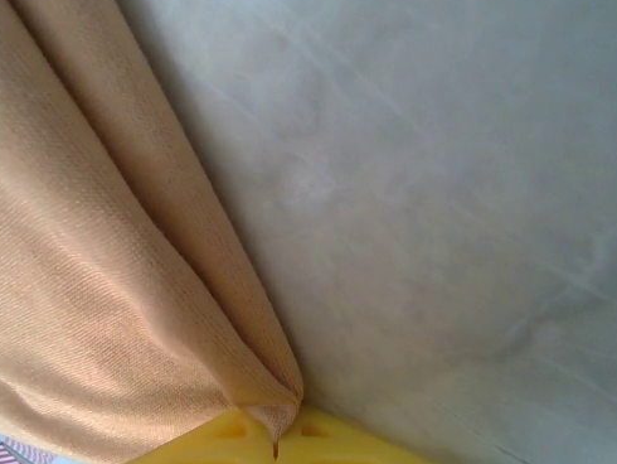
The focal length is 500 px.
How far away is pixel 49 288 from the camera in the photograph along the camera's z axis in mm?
84

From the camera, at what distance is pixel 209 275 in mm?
69

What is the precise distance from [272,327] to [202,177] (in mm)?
25

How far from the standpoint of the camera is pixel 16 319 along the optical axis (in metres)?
0.095

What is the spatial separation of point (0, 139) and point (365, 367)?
5.9cm

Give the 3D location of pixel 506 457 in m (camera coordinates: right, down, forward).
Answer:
(0.026, 0.030, 0.067)

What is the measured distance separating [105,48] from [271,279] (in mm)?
36

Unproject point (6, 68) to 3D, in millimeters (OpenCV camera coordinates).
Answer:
(-37, -20, 59)

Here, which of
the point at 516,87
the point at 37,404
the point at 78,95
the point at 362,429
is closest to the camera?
the point at 516,87

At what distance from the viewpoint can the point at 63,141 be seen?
6.2 cm

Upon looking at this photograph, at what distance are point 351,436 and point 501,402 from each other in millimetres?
25

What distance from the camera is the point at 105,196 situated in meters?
0.064

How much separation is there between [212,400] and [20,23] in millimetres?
65

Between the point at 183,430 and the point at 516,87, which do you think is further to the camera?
the point at 183,430

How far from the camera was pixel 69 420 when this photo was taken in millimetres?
119

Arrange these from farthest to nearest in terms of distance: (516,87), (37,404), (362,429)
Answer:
(37,404)
(362,429)
(516,87)

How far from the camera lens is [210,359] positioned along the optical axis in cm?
7.3

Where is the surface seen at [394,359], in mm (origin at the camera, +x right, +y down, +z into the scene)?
(11, 17, 66)

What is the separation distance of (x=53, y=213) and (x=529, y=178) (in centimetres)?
6.0

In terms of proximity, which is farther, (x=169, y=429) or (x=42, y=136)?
(x=169, y=429)

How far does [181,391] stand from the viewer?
8.8 centimetres

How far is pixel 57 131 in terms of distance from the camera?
61 mm

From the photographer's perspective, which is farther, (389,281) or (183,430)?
(183,430)
